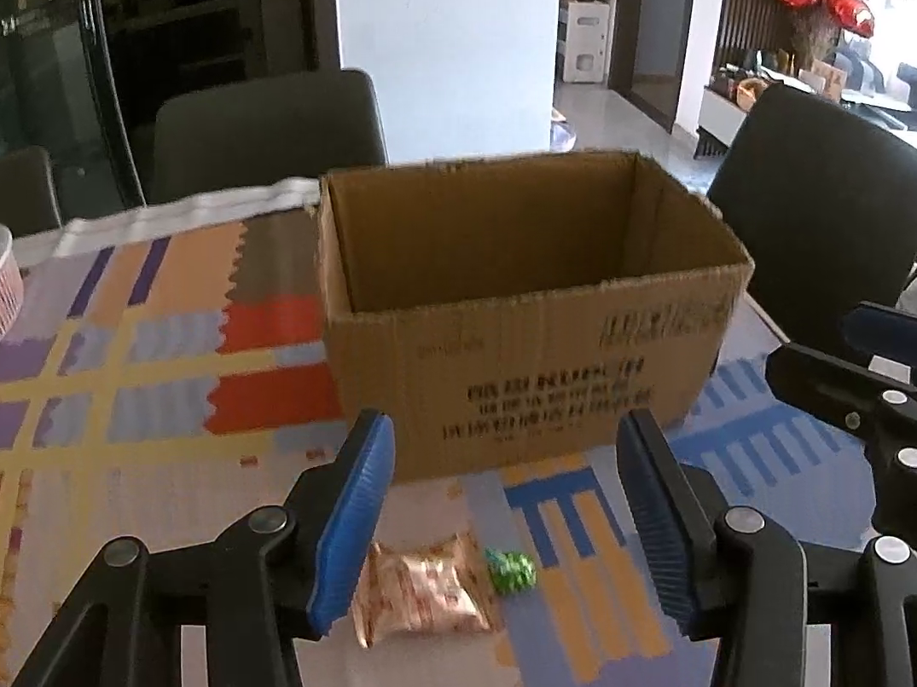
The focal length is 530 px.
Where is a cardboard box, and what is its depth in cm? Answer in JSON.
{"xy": [503, 305], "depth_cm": 23.6}
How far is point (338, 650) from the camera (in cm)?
22.8
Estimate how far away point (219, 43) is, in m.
2.598
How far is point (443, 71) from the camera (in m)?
1.335
